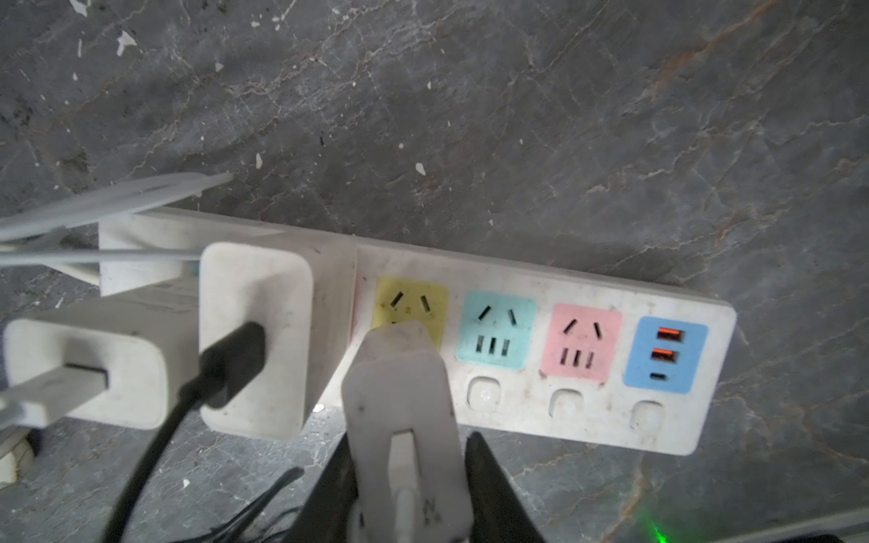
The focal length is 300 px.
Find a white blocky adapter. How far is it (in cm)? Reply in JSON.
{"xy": [101, 357], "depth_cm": 8.2}
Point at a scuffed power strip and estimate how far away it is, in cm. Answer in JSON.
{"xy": [580, 357], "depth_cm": 14.9}
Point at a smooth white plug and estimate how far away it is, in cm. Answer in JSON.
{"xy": [59, 387], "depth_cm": 7.5}
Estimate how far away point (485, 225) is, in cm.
16.7
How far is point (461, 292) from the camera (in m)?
0.144
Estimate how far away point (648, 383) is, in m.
0.151
